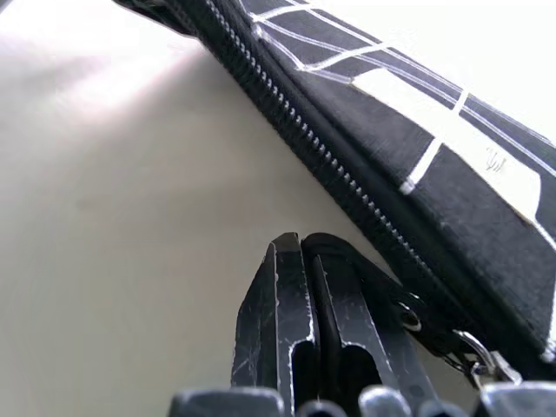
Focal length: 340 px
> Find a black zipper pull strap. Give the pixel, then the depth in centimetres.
365,287, 7 centimeters
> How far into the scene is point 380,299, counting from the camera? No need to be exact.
7 centimeters
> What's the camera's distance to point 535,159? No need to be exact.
10 centimeters
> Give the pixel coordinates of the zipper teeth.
301,120
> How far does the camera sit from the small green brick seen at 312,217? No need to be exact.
This image doesn't seem to have a small green brick in it.
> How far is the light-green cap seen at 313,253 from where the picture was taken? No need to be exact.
I'd need a view that shows the light-green cap, and this one doesn't.
